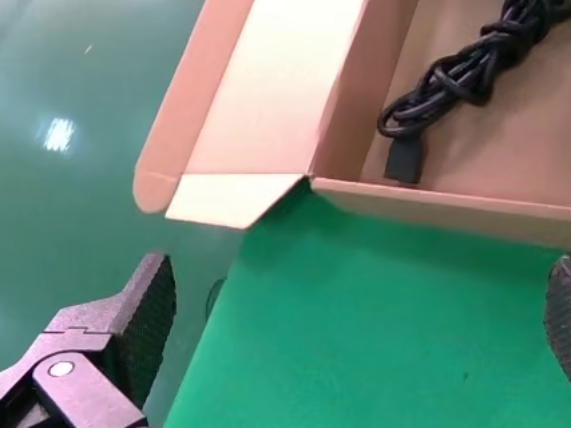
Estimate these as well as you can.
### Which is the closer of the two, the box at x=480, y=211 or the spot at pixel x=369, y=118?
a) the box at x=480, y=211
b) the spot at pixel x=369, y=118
a

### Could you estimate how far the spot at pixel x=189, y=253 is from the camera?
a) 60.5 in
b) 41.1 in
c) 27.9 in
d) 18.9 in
d

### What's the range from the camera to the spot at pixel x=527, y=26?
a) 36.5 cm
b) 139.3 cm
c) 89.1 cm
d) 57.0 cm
a

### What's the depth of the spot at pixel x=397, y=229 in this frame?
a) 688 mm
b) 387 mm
b

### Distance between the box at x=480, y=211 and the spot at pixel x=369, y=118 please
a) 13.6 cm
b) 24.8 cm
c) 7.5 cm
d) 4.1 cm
a

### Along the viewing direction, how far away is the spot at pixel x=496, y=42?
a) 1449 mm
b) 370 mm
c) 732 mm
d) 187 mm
b

